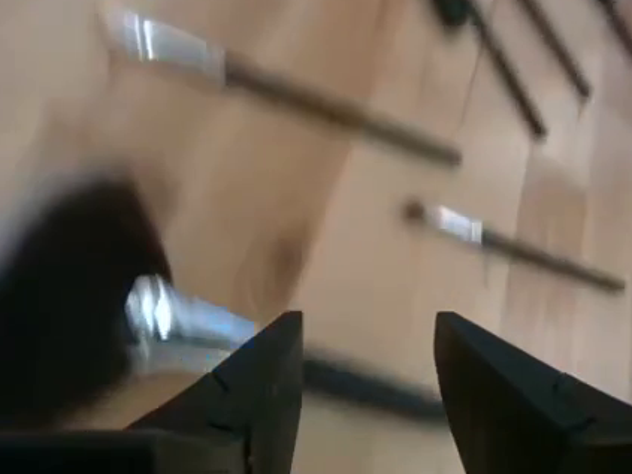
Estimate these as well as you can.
Operator: my fingertips and the makeup brush located at <148, 39>: how far apart?
a: 5.3 cm
b: 11.1 cm
Robot: b
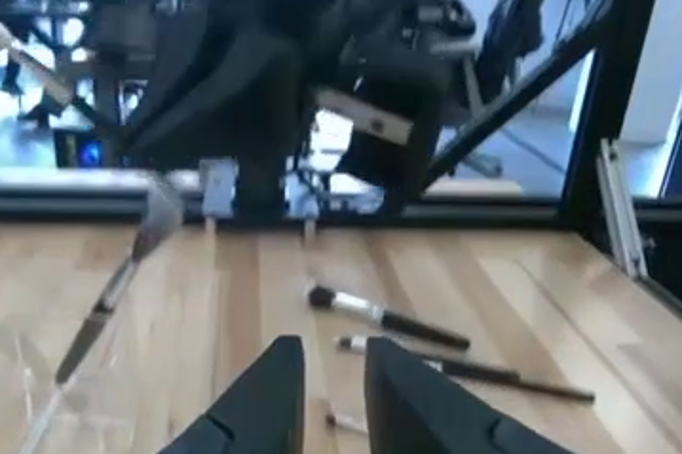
Operator: my fingertips and the makeup brush located at <325, 299>: how far apart?
a: 21.7 cm
b: 41.2 cm
Robot: b
